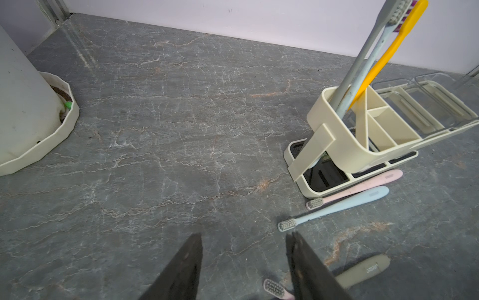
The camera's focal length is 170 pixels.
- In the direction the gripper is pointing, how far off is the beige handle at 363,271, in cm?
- The beige handle at 363,271 is 5.0 cm ahead.
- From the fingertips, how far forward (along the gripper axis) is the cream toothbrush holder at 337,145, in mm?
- 84 mm more.
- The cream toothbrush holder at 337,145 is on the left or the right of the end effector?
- Right, no doubt.
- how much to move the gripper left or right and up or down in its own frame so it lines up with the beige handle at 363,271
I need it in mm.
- Move 141 mm to the right and 119 mm down.
